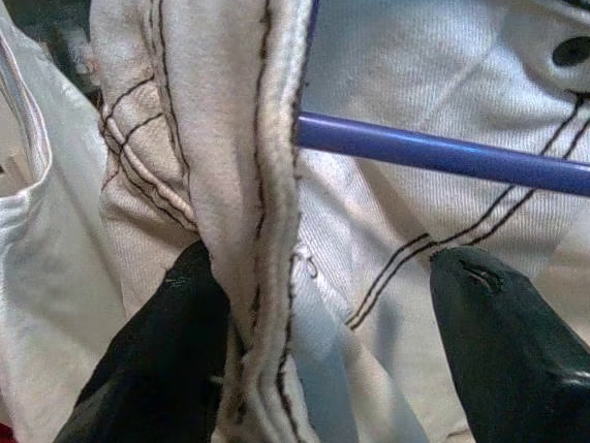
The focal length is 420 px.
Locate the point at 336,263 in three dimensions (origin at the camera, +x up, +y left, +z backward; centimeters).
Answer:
(-1.2, -1.1, -11.6)

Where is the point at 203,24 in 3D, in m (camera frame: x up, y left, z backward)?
(0.031, 0.015, -0.067)

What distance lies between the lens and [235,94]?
0.065 m

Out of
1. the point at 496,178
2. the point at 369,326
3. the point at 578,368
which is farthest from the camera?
the point at 369,326

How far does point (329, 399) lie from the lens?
0.091 metres

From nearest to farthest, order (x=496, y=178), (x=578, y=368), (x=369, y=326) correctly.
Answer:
1. (x=578, y=368)
2. (x=496, y=178)
3. (x=369, y=326)

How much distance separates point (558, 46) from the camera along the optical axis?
97 millimetres

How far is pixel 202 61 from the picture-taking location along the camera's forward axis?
6.8 centimetres

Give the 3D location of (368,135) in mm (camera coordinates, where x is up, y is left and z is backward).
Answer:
(17, -15, -85)

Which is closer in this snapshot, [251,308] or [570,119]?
[251,308]

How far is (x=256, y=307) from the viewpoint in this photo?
7.2cm

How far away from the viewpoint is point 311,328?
80 mm

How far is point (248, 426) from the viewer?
7.7 cm

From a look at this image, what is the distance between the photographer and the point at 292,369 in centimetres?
7.7

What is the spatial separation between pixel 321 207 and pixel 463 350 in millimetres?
48

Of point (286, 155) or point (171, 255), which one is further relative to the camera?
point (171, 255)

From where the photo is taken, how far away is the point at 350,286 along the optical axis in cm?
12.4

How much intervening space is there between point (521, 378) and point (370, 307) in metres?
0.072

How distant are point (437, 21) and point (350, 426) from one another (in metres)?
0.100

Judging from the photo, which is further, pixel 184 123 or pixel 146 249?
pixel 146 249

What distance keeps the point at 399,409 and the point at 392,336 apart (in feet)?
0.079
